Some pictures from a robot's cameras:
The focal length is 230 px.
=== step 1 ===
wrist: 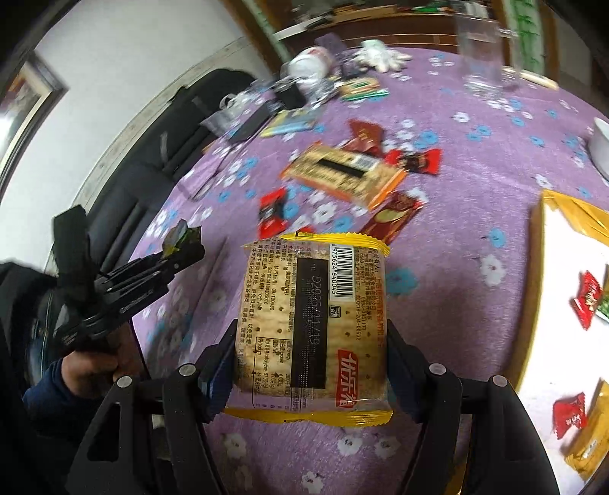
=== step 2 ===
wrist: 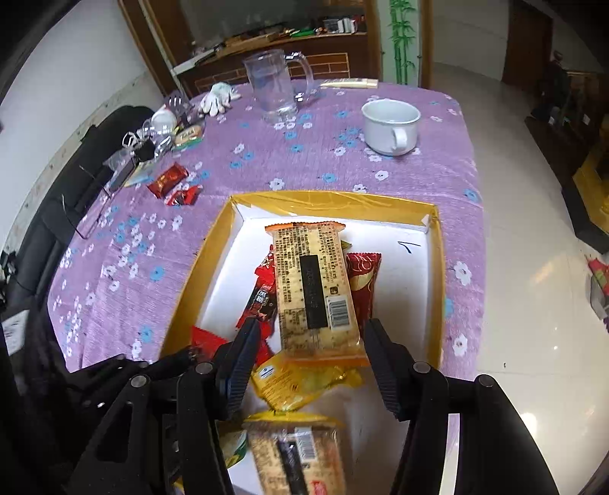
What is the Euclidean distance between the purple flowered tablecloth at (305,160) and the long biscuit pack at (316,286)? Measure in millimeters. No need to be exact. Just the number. 234
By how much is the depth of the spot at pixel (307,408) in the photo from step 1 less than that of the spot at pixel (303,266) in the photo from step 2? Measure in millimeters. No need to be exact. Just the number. 108
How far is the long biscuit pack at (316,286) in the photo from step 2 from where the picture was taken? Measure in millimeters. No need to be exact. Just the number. 179
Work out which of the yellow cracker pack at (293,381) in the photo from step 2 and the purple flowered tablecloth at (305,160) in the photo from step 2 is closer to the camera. yellow cracker pack
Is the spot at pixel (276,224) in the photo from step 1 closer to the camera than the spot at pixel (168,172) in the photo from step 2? yes
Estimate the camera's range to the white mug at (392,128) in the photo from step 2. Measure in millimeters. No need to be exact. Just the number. 254
